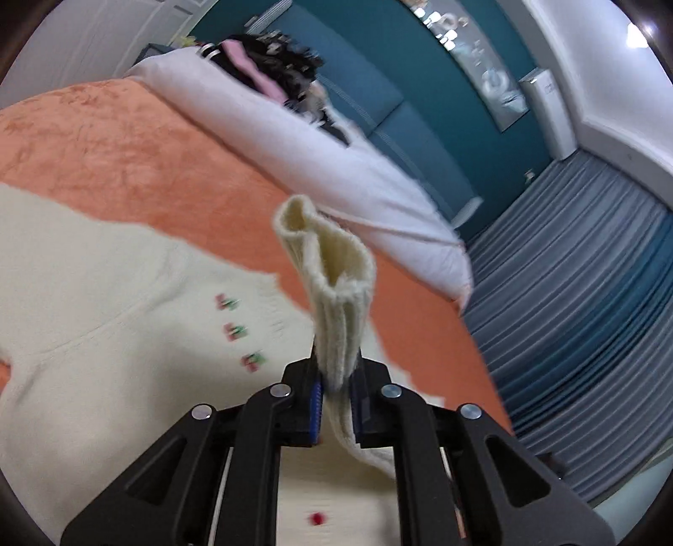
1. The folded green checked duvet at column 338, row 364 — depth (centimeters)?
not in view
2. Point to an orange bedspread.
column 126, row 168
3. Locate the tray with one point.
tray not visible
